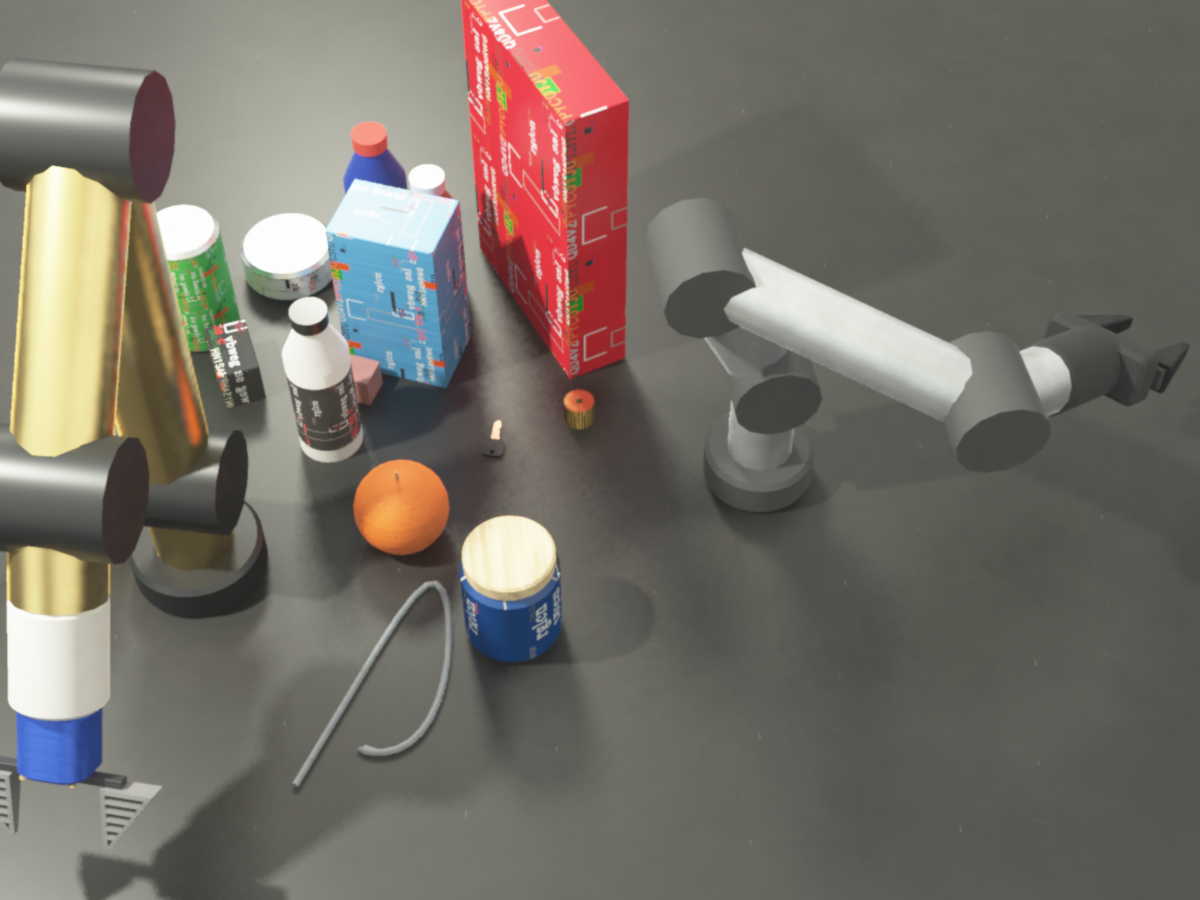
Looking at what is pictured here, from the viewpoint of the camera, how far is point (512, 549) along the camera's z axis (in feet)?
4.32

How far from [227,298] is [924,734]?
702mm

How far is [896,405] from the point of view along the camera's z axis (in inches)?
60.35

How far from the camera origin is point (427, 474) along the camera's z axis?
4.610ft

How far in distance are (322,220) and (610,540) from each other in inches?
18.32

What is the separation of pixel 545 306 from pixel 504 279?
3.80 inches

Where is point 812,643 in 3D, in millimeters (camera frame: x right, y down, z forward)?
(166, 151, 1379)

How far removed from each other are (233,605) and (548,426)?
30.9 centimetres

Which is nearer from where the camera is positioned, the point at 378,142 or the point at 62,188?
the point at 62,188

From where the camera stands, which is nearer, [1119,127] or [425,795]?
[425,795]

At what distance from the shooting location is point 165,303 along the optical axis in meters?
1.19

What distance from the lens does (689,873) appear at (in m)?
1.26

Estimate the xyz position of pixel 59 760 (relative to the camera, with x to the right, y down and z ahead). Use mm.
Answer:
(-348, 200, 1137)

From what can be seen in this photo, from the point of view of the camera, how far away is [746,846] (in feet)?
4.17

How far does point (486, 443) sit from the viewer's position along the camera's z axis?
150.2cm

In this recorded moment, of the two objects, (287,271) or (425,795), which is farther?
(287,271)

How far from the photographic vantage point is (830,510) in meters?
1.46
